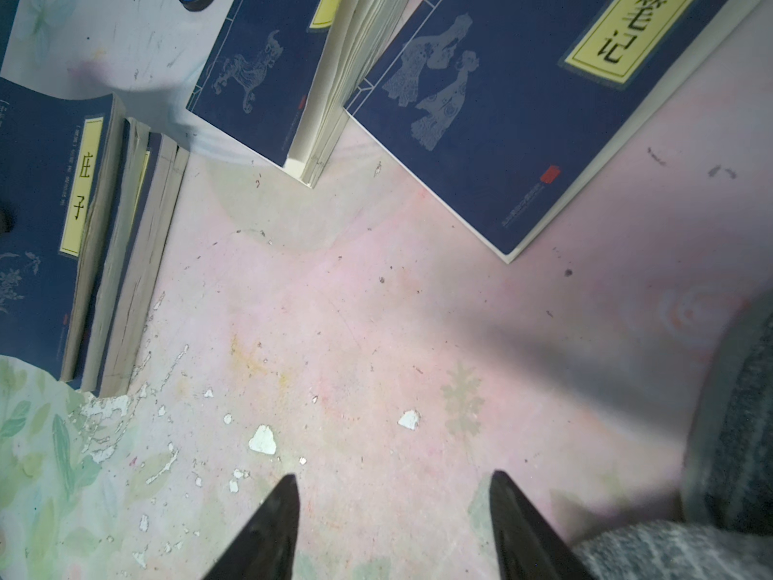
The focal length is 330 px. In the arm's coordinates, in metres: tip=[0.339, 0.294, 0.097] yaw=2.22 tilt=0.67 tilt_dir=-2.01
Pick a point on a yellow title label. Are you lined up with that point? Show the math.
Yellow title label: pixel (630, 27)
Spot straight below the gripper: (437, 418)
Gap right in the picture ~ 0.090 m
Gap up in the picture ~ 0.163 m
Picture right, in the arm's axes = (cos(yaw), sin(yaw)) = (cos(2.22), sin(2.22)) = (-0.605, 0.797)
Picture up, in the arm's axes = (-sin(yaw), cos(yaw)) = (-0.797, -0.605)
Move = gap right * picture right + gap up * picture up = 0.090 * (-0.605, 0.797) + 0.163 * (-0.797, -0.605) = (-0.184, -0.027) m
Target = tip + move = (0.339, 0.294) + (-0.184, -0.027) = (0.155, 0.267) m
Distance to move = sqrt((-0.184)**2 + (-0.027)**2) = 0.186 m
Lined up (within 0.02 m)? 0.186 >= 0.02, so no
